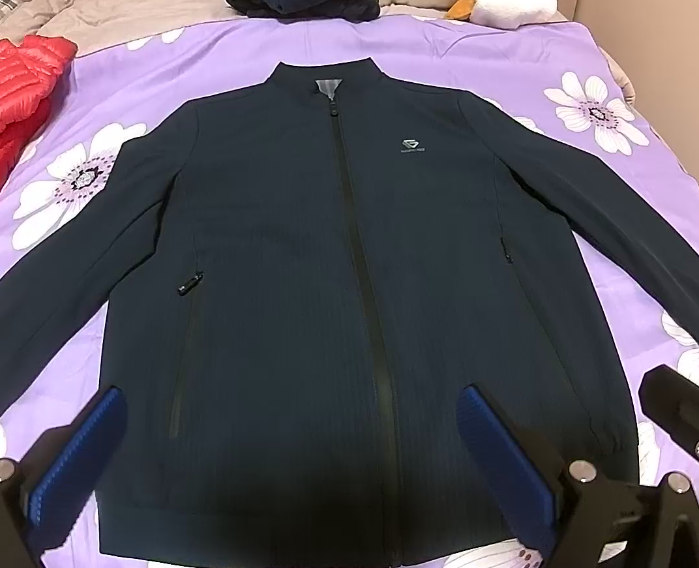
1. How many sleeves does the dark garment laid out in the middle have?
Two sleeves.
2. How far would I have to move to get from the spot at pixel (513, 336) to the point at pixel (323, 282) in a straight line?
It's about 0.191 m.
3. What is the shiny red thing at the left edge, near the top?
It looks like a red quilted, puffy jacket.
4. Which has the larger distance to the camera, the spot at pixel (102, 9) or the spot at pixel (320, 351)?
The spot at pixel (102, 9).
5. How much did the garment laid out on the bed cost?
I can't tell its price from the photo.
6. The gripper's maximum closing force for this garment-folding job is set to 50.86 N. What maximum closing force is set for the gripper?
50.86 N
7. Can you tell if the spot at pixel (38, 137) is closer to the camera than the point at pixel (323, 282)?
no
